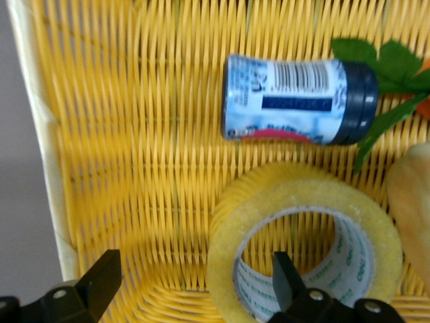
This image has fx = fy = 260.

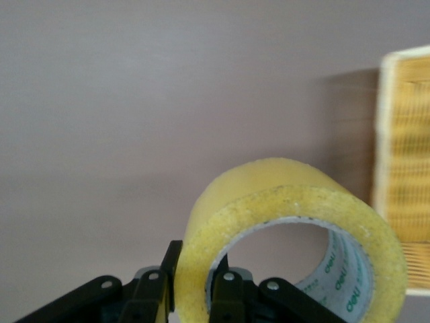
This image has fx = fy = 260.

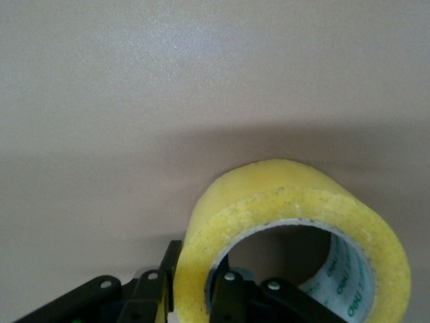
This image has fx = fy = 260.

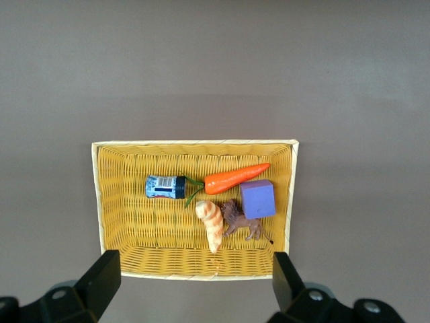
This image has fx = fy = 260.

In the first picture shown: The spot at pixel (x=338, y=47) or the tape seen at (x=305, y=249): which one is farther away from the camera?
The tape seen at (x=305, y=249).
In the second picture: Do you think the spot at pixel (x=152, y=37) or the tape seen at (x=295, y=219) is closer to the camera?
The tape seen at (x=295, y=219).
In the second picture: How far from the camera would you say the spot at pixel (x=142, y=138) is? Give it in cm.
34.8 centimeters.
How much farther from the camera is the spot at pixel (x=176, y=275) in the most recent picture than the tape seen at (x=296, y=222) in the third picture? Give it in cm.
38.5 centimeters.
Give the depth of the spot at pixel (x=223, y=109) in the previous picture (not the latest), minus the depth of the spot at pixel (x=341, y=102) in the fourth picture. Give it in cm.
-36.8 centimeters.
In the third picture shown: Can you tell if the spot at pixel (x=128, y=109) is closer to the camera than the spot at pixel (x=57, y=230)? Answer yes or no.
Yes.
